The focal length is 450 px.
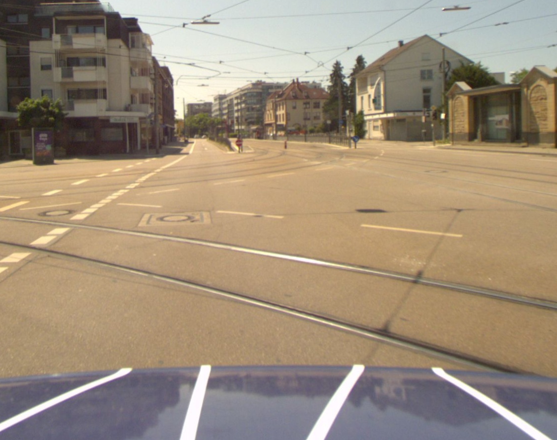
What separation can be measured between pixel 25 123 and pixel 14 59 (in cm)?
850

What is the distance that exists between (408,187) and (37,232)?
1034 cm

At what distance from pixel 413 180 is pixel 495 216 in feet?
21.8

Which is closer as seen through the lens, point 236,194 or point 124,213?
point 124,213

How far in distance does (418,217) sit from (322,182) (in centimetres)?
623

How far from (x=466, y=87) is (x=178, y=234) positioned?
38290 millimetres

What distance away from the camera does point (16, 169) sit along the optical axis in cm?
2368

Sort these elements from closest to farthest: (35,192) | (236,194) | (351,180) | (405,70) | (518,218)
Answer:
(518,218) < (236,194) < (35,192) < (351,180) < (405,70)

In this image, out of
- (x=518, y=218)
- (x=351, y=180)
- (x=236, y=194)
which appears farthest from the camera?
(x=351, y=180)

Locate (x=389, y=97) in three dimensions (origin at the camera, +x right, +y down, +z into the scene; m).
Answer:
(14.61, -16.72, 62.50)

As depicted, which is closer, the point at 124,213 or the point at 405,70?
the point at 124,213

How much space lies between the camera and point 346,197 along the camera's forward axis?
39.0 feet

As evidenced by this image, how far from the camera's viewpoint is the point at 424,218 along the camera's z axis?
30.2 ft

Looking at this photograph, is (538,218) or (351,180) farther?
(351,180)

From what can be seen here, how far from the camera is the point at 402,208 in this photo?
10370 mm

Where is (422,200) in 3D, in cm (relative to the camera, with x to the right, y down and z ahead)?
(330, -55, 1160)

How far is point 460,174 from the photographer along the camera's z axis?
59.2 feet

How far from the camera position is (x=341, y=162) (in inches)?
985

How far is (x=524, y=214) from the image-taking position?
32.7 feet

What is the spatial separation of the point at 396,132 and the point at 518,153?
23252 millimetres

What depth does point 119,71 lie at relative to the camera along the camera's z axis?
36096 mm

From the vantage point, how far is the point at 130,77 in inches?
1598

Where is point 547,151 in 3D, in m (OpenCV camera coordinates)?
(16.71, -4.65, 31.61)
